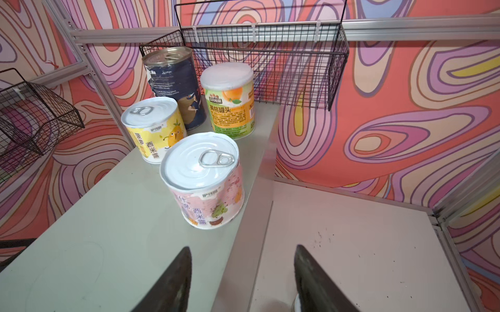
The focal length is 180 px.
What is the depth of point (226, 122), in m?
0.261
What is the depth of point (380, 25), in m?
0.325
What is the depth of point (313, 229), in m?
0.522
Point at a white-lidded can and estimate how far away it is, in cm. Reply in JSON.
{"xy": [151, 119], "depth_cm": 23.0}
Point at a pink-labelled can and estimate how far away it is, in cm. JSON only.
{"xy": [200, 167], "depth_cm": 15.9}
